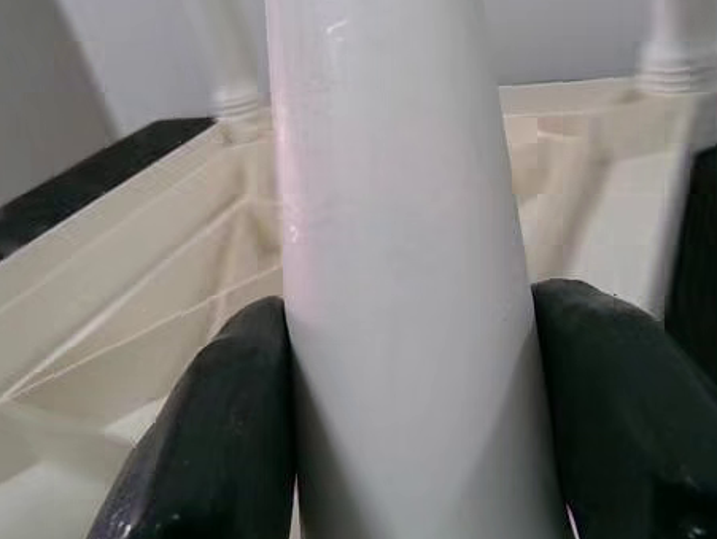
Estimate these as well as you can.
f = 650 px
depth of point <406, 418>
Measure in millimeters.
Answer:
72 millimeters
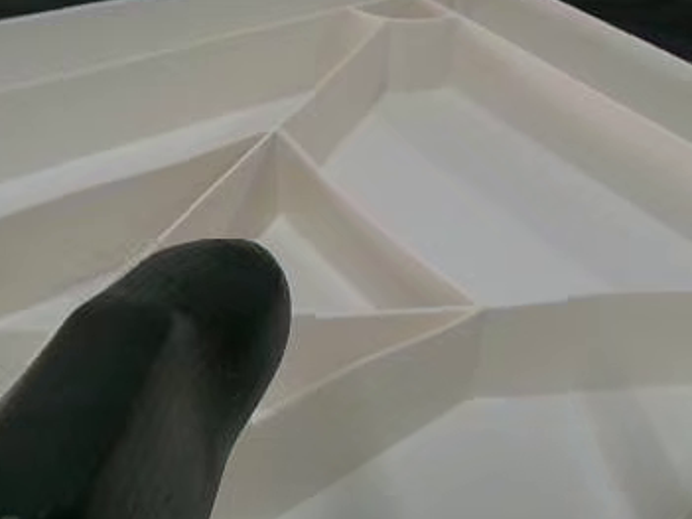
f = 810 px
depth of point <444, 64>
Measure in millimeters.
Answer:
344 millimeters
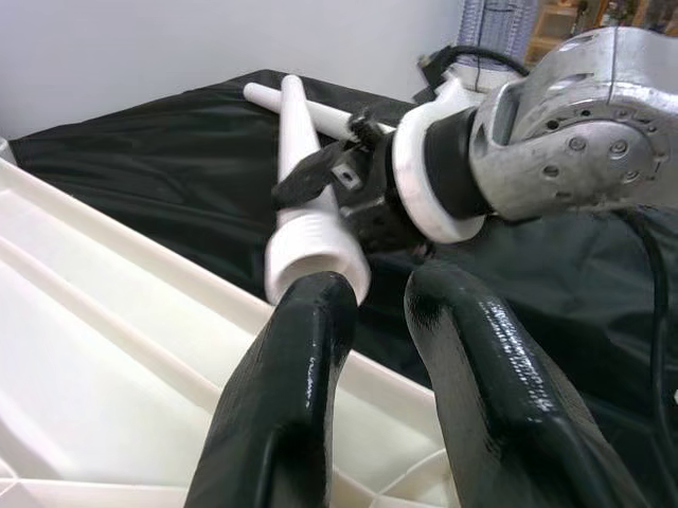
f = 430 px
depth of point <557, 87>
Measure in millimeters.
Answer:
160 millimeters
